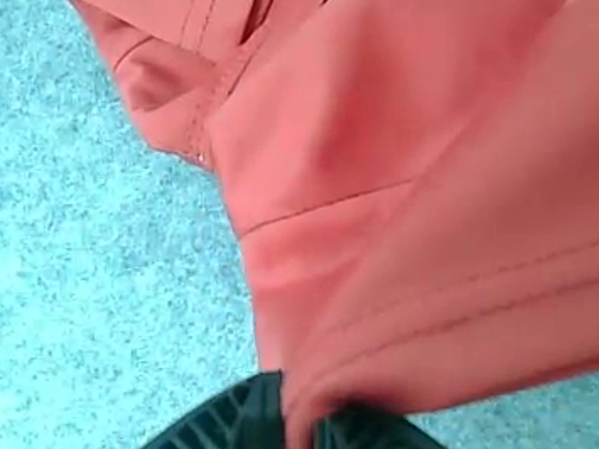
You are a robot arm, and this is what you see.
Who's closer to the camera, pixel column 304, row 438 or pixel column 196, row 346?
pixel column 304, row 438
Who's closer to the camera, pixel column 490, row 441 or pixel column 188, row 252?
pixel column 490, row 441
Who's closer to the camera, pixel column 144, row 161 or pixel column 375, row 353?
pixel column 375, row 353
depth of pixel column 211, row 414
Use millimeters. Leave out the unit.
118
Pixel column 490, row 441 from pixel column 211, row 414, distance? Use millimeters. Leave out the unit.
106
